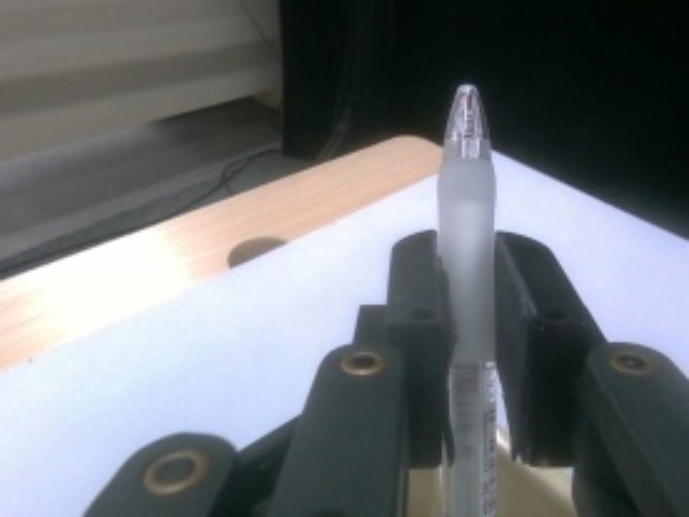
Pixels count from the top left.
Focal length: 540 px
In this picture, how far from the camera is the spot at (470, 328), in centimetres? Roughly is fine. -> 9 cm
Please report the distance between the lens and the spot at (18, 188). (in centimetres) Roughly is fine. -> 164 cm
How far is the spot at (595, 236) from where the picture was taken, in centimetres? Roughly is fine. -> 40 cm
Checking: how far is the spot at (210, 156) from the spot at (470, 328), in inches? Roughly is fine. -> 73 in
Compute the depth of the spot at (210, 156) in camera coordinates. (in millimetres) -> 1859 mm
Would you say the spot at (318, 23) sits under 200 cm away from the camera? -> Yep
